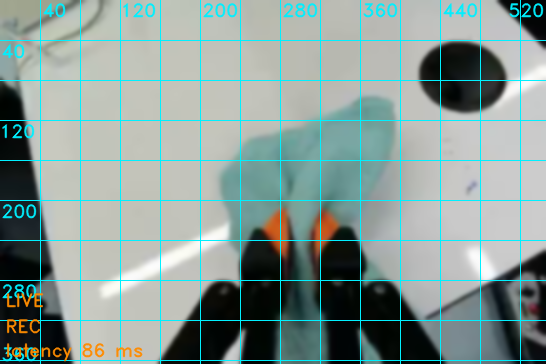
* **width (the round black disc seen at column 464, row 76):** 9.0 cm
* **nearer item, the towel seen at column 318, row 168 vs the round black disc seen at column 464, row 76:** the towel
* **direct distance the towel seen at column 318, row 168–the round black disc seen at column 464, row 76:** 22.7 cm
